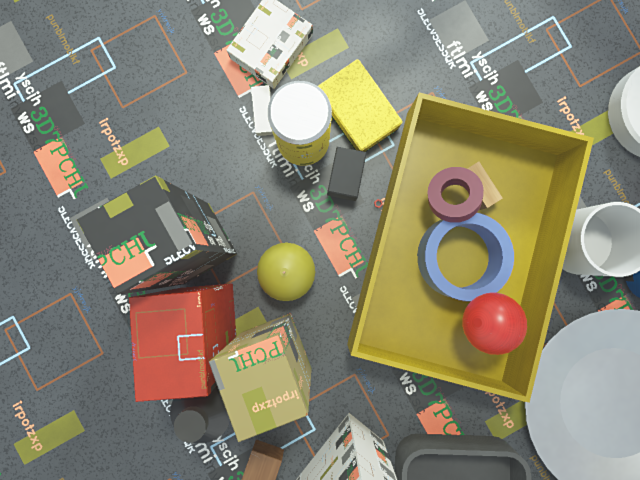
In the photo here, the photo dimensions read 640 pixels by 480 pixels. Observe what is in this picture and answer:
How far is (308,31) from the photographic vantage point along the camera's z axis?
61.1cm

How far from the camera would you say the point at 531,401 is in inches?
23.53

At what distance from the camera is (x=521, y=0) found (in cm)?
63.9

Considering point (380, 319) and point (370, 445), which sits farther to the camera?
point (380, 319)

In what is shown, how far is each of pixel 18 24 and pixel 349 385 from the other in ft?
2.029

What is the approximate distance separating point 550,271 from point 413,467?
286 mm

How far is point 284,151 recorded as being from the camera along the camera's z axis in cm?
57.3

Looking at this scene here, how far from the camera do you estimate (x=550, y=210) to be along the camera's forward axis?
604mm

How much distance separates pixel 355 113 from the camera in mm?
602

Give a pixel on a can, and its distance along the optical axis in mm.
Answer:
(300, 122), 508 mm

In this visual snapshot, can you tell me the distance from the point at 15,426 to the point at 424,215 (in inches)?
22.32

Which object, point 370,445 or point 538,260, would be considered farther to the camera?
point 538,260

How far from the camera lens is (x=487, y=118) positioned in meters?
0.566

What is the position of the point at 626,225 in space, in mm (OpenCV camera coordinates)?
(357, -17, 584)

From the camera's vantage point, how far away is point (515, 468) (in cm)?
59.3

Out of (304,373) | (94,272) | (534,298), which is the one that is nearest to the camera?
(304,373)

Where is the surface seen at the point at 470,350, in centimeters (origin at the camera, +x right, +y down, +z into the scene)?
(18.5, 13.6, 61.6)

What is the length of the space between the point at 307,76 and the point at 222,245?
24.6 centimetres
